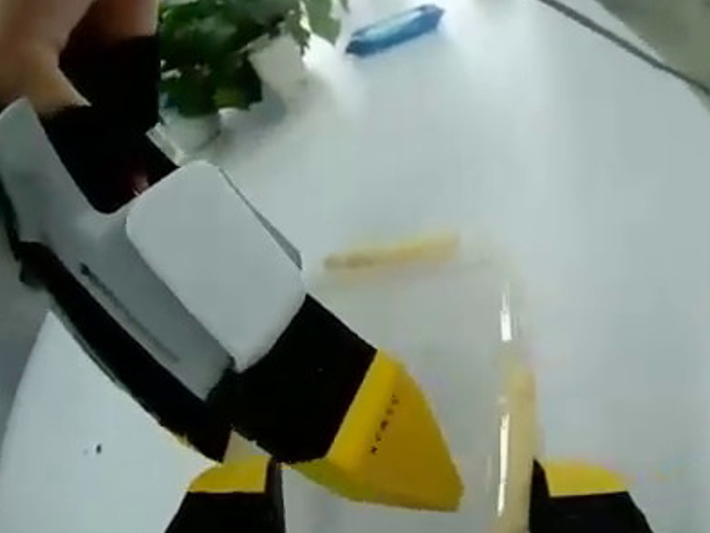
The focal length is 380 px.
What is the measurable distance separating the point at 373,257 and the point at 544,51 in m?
0.34

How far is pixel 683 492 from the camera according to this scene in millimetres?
97

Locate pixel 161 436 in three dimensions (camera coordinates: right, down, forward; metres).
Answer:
(-0.166, 0.137, 0.269)

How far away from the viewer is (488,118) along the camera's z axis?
12.63 inches

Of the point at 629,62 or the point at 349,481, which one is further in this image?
the point at 629,62

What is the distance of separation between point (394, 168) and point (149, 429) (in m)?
0.32

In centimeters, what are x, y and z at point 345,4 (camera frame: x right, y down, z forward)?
(-3.2, -47.8, 58.5)

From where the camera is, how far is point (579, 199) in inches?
8.69

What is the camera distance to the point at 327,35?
0.60 metres

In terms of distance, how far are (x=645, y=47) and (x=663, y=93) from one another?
0.12 metres

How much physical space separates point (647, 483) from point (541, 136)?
10.37 inches

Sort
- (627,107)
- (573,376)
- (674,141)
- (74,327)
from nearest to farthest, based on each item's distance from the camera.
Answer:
(74,327)
(573,376)
(674,141)
(627,107)

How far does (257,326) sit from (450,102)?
37.1cm

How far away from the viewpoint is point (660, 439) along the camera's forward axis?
0.12 meters

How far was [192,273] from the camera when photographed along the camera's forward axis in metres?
0.06

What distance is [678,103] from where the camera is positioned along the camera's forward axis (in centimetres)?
22.5

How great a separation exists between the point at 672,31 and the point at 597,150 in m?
2.52

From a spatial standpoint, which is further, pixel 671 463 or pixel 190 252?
pixel 671 463

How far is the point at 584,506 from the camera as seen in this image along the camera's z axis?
0.06 m

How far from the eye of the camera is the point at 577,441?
0.461 feet

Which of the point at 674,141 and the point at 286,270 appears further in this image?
the point at 674,141

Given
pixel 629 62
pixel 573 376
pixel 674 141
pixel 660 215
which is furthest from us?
pixel 629 62

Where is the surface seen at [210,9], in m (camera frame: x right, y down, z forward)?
(-0.225, -0.374, 0.443)
